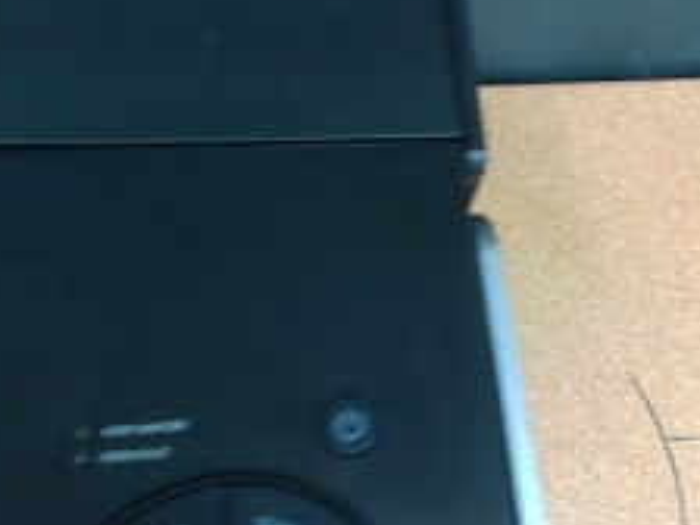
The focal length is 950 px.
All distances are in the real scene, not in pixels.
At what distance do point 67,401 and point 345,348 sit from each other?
0.054m

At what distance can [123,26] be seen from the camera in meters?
0.224

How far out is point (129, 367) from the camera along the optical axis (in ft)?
0.623

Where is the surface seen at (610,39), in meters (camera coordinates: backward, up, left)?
(-0.599, 0.142, -0.166)

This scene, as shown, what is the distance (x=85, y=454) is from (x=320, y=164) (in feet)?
0.255

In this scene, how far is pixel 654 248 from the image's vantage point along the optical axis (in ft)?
1.833

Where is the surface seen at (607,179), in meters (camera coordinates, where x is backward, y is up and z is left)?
(-0.576, 0.050, -0.157)

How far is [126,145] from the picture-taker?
0.695 feet

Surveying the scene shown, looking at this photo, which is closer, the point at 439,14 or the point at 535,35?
the point at 439,14

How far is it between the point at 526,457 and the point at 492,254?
0.146ft

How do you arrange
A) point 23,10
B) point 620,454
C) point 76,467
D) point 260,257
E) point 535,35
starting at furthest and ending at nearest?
1. point 535,35
2. point 620,454
3. point 23,10
4. point 260,257
5. point 76,467

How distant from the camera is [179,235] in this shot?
20.3 centimetres

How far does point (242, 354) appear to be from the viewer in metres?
0.193

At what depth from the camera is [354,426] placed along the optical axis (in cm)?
18.8

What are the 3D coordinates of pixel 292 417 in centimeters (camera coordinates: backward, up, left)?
(-18.8, -3.0, 1.1)

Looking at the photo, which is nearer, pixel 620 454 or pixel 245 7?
pixel 245 7

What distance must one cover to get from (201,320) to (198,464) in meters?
0.029

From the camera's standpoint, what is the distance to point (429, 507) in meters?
0.183

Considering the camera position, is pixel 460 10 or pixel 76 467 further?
pixel 460 10

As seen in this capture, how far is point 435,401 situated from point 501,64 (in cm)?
44.9

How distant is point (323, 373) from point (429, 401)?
0.072ft

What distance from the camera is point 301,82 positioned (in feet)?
0.728

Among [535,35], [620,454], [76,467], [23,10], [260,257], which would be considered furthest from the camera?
[535,35]
